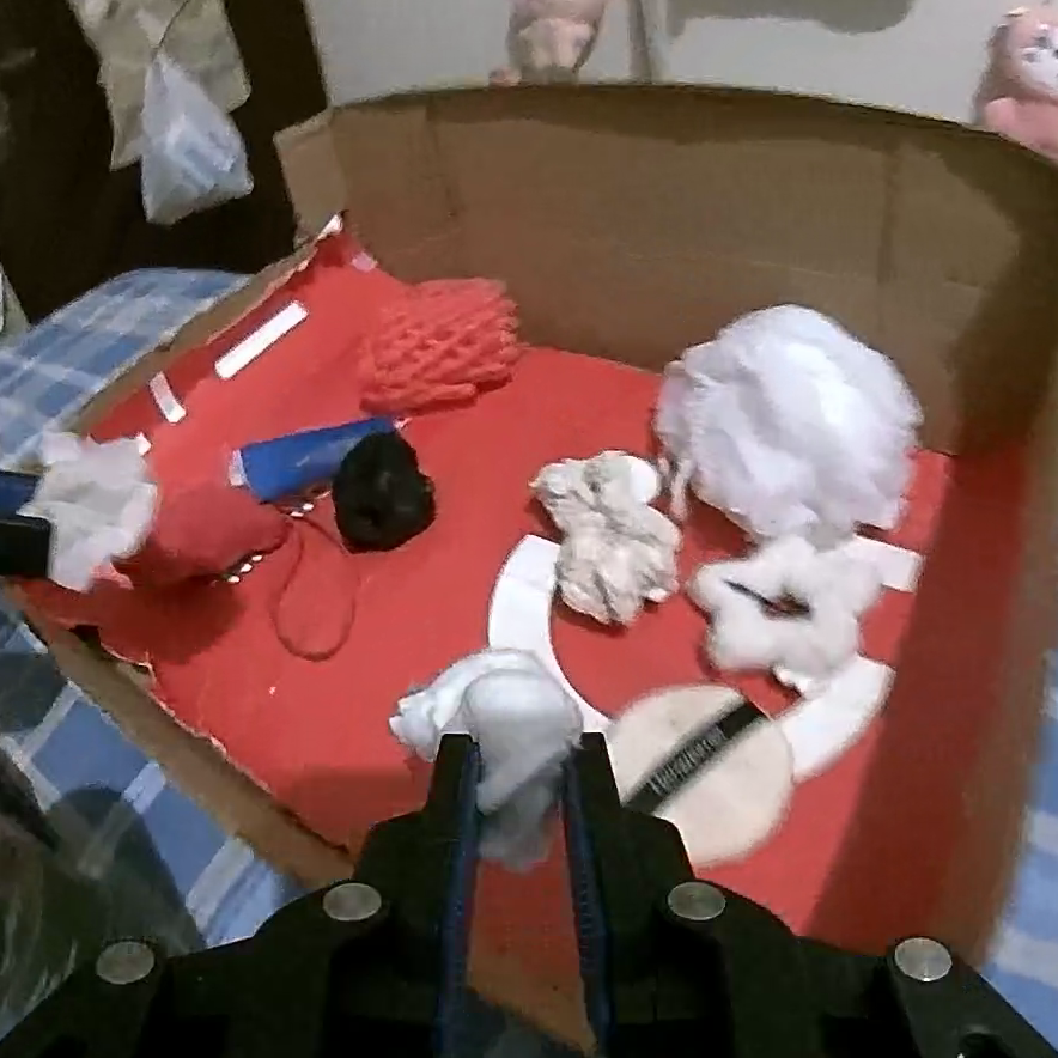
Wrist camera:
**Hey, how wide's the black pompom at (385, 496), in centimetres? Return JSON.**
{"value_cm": 3.7}

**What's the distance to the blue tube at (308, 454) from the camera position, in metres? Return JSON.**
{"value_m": 0.298}

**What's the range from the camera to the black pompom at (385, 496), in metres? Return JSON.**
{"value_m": 0.268}

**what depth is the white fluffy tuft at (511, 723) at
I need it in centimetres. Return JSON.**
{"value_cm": 12.2}

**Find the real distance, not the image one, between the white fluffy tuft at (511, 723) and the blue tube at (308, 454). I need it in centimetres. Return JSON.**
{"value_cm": 20.9}

